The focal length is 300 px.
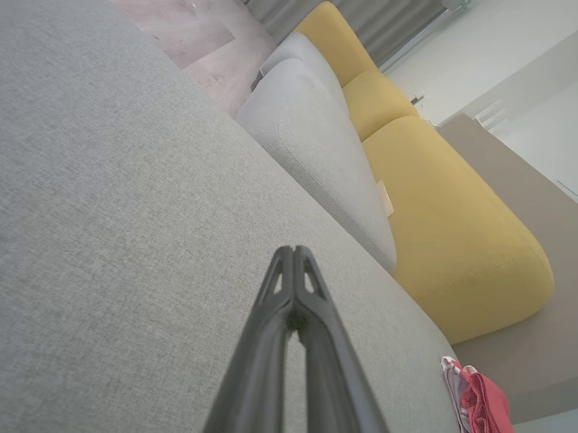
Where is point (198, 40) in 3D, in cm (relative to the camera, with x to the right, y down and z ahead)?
(-46.5, -91.1, 154.2)

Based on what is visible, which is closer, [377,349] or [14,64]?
[14,64]

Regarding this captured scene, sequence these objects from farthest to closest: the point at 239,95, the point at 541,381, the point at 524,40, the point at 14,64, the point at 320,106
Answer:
the point at 524,40, the point at 239,95, the point at 320,106, the point at 541,381, the point at 14,64

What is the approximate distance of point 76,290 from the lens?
14.3 centimetres

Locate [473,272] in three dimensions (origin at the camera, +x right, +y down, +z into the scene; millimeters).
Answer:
(492, 150, 765)

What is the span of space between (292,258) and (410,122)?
1.65 meters

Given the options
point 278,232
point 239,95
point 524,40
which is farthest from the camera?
point 524,40

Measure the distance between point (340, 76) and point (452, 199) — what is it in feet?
6.93

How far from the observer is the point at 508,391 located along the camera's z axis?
75.1 cm

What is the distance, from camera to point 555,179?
4.501ft

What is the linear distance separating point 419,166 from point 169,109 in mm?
1123

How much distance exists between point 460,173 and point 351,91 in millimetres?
1618

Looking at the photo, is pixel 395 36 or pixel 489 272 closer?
pixel 489 272

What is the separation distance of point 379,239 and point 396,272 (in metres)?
0.18

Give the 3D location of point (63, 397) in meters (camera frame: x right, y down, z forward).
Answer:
(-0.097, 0.078, 0.119)

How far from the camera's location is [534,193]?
42.94 inches

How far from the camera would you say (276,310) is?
2.87 inches

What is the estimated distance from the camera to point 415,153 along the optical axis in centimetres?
128.0

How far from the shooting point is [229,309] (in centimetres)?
20.6

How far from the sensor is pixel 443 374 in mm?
481

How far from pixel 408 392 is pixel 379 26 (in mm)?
3810

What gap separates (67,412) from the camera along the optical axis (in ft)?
0.39
